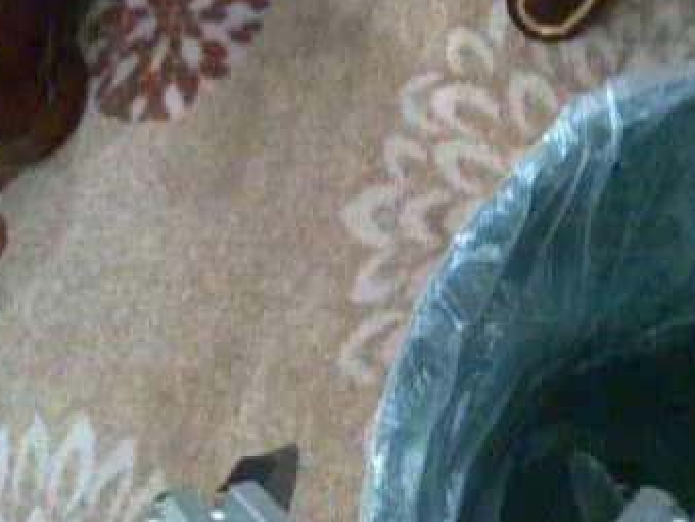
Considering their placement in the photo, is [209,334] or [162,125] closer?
[209,334]

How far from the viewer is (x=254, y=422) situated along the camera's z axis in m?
0.555

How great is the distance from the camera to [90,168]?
755mm

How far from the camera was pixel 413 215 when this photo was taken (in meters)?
0.591

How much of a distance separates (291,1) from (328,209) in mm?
235

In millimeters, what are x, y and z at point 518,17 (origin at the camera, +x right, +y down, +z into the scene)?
(166, -177, 627)

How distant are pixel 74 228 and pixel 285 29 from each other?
0.899ft

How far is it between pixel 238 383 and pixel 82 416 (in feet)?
0.507

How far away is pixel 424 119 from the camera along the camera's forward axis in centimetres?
62.9

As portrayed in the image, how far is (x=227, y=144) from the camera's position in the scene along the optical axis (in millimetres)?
692

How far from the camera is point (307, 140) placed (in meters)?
0.664

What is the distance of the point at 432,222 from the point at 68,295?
367 millimetres

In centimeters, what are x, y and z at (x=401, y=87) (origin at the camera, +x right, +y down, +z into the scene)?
(5.5, -13.0, 65.7)

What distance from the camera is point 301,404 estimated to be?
55.1cm

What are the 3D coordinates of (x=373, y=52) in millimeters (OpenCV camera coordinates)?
(28, -164, 693)

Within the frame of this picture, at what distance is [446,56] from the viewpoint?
65.7cm

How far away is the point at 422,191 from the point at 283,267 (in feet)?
0.446

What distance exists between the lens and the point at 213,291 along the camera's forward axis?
2.033ft

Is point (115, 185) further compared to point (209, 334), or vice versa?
point (115, 185)

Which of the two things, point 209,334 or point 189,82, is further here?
point 189,82

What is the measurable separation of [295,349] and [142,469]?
150 millimetres
